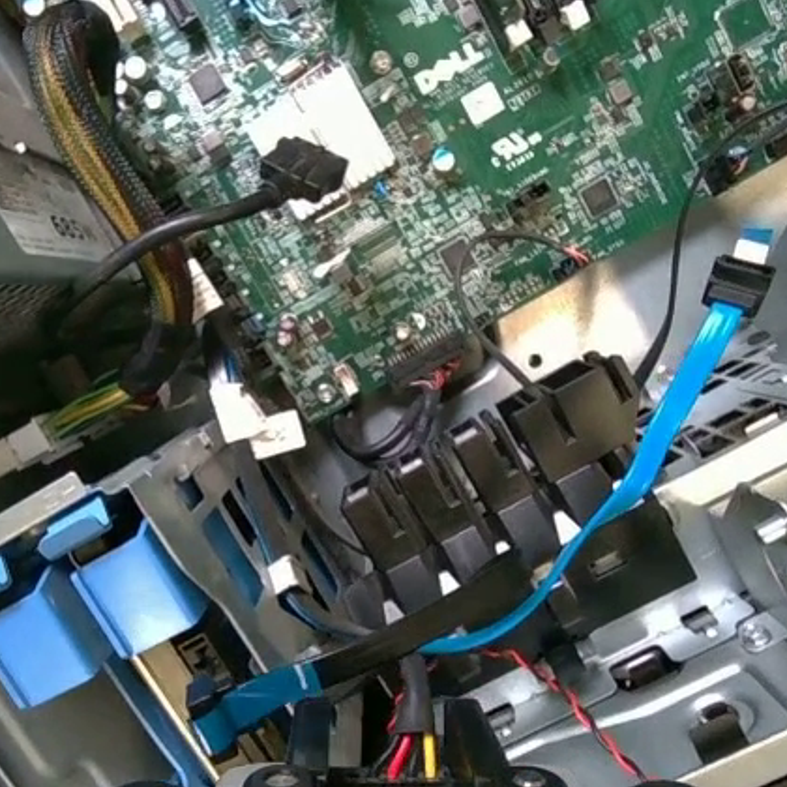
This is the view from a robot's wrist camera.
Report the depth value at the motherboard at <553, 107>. 28.3 centimetres
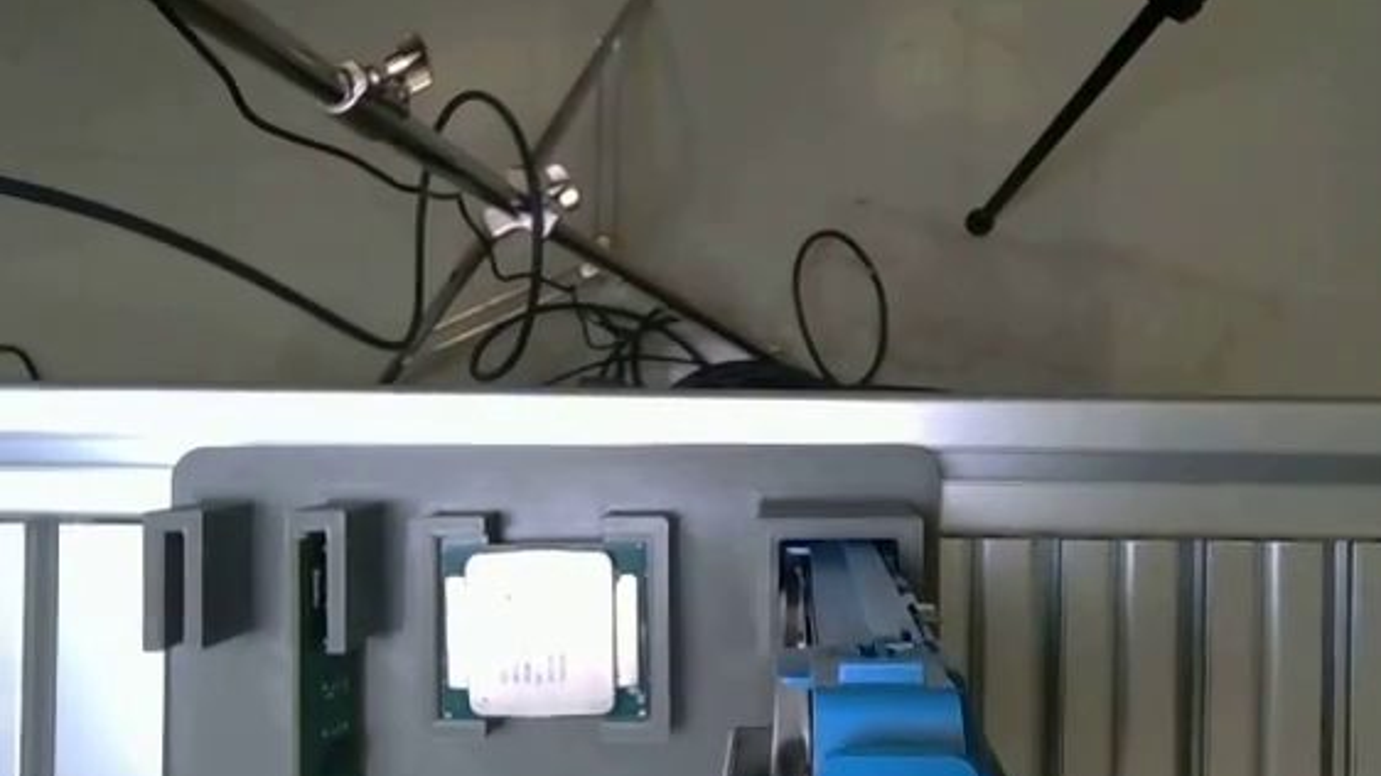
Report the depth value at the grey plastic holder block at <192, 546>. 23.8 centimetres
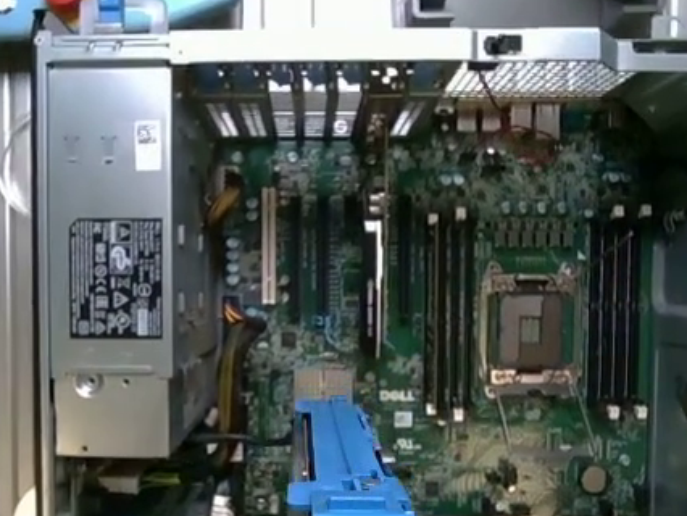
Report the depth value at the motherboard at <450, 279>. 47.7 centimetres
